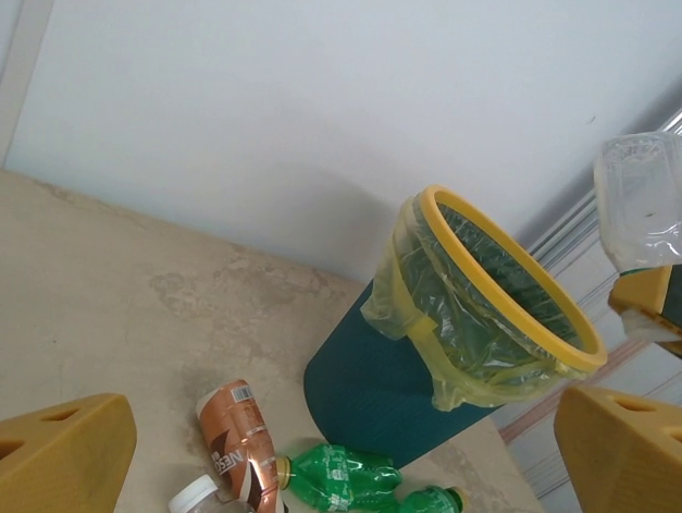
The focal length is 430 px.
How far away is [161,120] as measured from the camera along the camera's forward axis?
0.590m

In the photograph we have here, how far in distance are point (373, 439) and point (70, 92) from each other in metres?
0.581

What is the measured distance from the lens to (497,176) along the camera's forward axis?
843 mm

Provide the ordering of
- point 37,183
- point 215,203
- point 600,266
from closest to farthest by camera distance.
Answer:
point 37,183
point 215,203
point 600,266

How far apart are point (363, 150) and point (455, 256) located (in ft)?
1.212

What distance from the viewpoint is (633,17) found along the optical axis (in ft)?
2.308

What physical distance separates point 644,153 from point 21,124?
70.1 centimetres

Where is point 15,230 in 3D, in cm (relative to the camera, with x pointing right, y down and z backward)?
(-38.0, -3.0, -48.6)

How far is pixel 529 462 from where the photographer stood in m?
0.821

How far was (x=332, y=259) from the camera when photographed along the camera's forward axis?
0.860m

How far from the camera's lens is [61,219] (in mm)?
539

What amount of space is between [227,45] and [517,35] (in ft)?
1.469

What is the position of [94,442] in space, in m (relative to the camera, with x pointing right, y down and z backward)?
(-0.049, 0.037, -0.083)

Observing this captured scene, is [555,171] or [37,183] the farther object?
[555,171]

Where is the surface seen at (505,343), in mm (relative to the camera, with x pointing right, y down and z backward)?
(153, 81, -397)

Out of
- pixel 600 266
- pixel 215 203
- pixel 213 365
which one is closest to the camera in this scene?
pixel 213 365

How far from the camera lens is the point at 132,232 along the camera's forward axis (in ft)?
1.980

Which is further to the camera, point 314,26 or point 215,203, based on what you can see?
point 215,203

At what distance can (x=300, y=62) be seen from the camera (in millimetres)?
594

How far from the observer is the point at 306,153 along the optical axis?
0.690m

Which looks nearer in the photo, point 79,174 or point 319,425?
point 319,425

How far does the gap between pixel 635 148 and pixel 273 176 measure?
1.650 feet

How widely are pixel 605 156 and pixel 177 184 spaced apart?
22.32 inches
